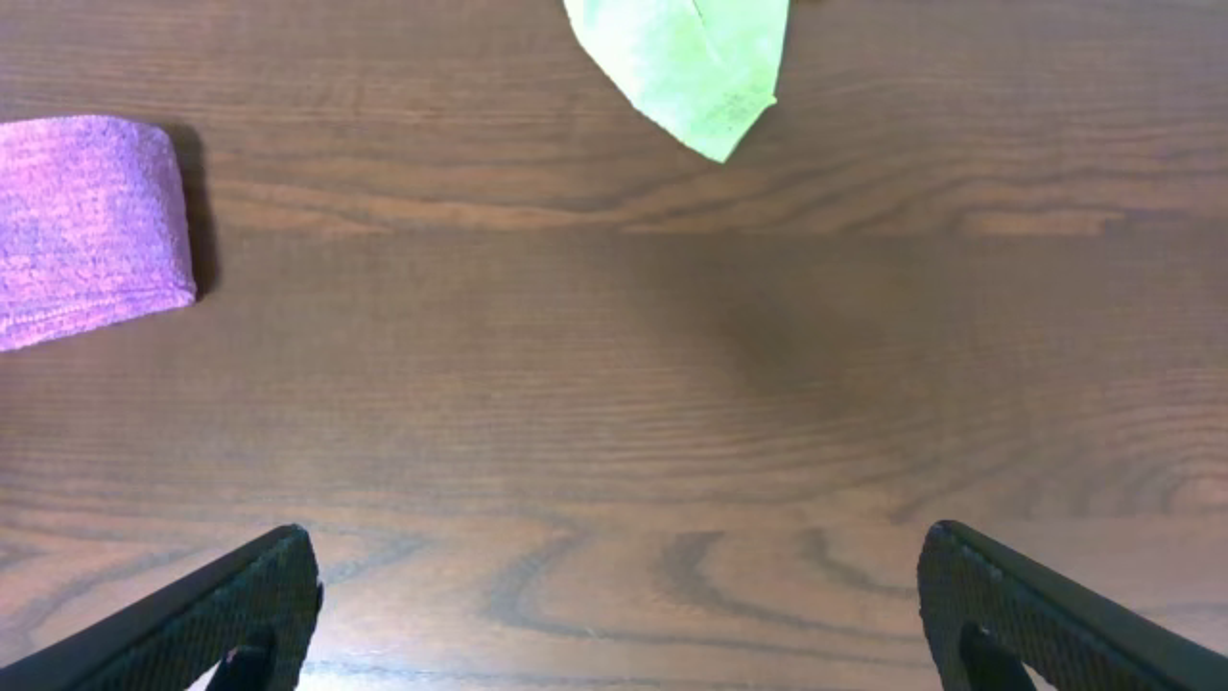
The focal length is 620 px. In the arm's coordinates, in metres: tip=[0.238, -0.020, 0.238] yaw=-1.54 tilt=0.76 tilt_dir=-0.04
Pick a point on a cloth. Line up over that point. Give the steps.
Cloth: pixel (96, 256)
Spot straight below the gripper: (578, 558)
Gap right in the picture ≈ -0.253 m
Gap up in the picture ≈ 0.145 m
Picture right, in the arm's axes = (cos(yaw), sin(yaw)) = (cos(-1.54), sin(-1.54)) = (0.031, -1.000)
Picture up, in the arm's axes = (-sin(yaw), cos(yaw)) = (1.000, 0.031)
Move = gap right × picture right + gap up × picture up = -0.253 × (0.031, -1.000) + 0.145 × (1.000, 0.031) = (0.137, 0.257) m
Target = tip + move = (0.238, -0.020) + (0.137, 0.257) = (0.375, 0.237) m
Distance to move = √(0.137² + 0.257²) = 0.291 m
Lined up before moving (within 0.02 m)? 0.291 ≥ 0.02, so no
